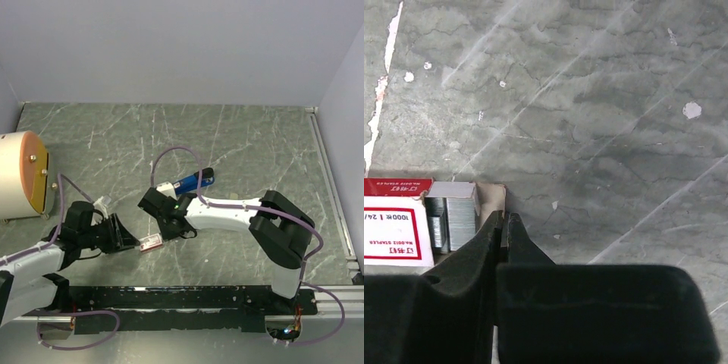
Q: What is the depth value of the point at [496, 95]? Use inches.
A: About 5.0 inches.
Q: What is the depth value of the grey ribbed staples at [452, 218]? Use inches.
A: About 5.5 inches.
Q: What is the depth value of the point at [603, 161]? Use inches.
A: About 5.7 inches.
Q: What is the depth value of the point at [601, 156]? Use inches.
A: About 5.6 inches.
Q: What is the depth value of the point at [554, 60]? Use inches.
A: About 4.9 inches.
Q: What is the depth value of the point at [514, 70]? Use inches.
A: About 4.9 inches.
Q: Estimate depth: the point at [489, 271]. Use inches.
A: 3.4 inches, roughly.
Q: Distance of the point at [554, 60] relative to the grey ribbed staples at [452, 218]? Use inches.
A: About 3.0 inches apart.
